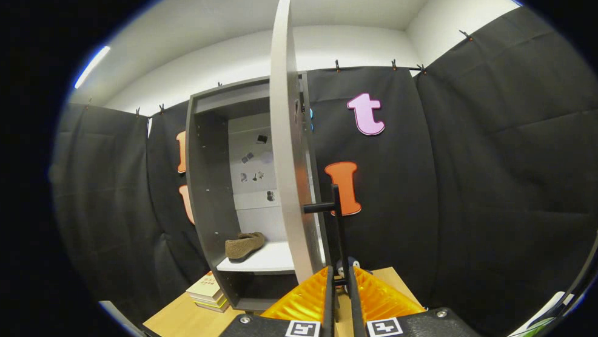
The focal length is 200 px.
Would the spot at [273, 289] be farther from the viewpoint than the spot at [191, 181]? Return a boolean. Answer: true
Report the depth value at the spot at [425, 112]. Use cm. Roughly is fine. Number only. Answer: 99
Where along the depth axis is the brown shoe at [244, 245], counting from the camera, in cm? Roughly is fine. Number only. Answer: 58
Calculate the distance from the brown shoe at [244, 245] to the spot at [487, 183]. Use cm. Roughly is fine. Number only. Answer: 106
